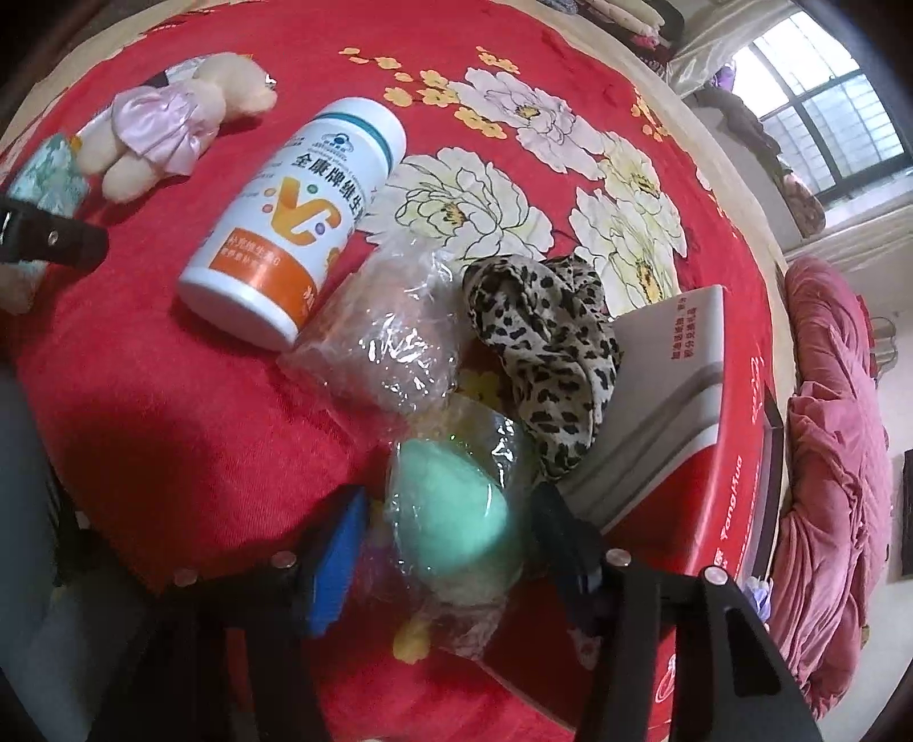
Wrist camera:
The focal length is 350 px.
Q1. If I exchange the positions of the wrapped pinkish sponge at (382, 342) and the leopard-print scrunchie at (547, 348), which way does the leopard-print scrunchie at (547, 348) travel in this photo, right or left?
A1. left

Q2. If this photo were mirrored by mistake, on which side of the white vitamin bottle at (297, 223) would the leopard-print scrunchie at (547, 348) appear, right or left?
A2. left

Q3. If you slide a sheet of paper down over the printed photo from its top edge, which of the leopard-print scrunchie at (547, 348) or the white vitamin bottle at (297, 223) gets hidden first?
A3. the white vitamin bottle

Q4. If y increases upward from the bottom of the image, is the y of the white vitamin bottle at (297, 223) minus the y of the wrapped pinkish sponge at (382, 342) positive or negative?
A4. positive

